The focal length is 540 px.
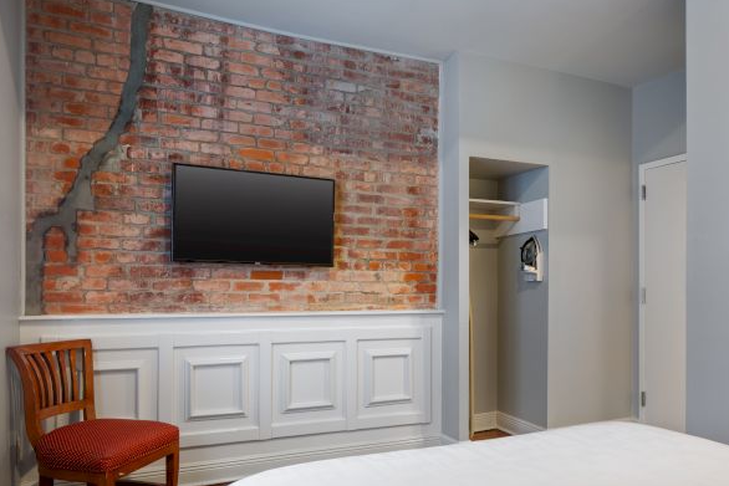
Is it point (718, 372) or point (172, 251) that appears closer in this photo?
point (718, 372)

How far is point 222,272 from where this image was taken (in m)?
3.05

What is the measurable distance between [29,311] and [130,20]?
5.23 ft

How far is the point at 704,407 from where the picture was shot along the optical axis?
2438mm

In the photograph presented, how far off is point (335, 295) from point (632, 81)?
2.73 metres

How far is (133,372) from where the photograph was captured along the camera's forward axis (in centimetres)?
279

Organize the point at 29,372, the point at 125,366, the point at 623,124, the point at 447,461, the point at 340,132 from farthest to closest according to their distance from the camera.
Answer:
the point at 623,124, the point at 340,132, the point at 125,366, the point at 29,372, the point at 447,461

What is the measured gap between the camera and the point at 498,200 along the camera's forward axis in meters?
4.12

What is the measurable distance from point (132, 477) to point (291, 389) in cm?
93

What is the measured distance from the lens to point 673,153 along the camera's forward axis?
375 cm

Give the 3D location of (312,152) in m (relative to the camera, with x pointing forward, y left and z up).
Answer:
(3.30, 0.32, 0.56)

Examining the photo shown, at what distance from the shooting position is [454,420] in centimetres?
343

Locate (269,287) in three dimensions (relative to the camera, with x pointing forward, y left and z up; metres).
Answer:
(3.16, 0.56, -0.26)

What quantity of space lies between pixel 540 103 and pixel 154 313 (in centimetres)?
284

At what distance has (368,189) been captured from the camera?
345 centimetres

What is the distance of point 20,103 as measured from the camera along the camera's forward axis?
2.62 meters

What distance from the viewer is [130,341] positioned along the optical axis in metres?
2.77

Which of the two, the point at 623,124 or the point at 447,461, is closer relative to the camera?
the point at 447,461

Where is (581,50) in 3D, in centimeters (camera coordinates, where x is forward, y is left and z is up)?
(348, -140, 125)

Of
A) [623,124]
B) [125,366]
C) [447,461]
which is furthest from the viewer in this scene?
[623,124]

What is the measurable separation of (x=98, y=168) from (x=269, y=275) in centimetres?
107

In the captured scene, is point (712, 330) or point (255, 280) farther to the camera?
point (255, 280)

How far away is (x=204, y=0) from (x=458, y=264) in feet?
6.99
